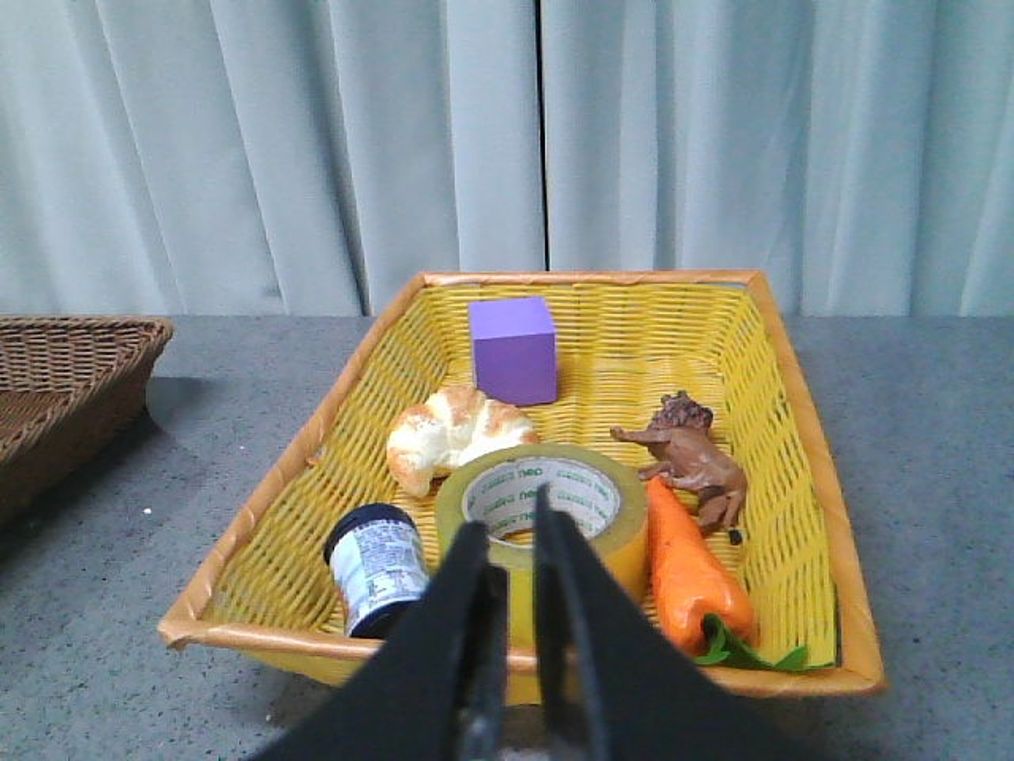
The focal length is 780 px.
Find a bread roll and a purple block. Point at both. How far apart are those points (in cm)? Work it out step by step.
Bread roll: pixel (450, 433), depth ≈ 49.7 cm
Purple block: pixel (510, 347), depth ≈ 55.3 cm
Gap in the image plane ≈ 6.8 cm
Depth gap = 55.3 − 49.7 = 5.6 cm
Straight-line distance = √(gap in the image plane² + depth gap²) = √(6.8² + 5.6²) = 8.8 cm
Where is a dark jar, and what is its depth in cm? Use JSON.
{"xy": [379, 566], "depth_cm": 36.7}
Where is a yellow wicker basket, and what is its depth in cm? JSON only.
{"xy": [800, 411], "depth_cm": 44.0}
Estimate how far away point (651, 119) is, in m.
0.692
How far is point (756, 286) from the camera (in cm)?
59.8
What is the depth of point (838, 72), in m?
0.646
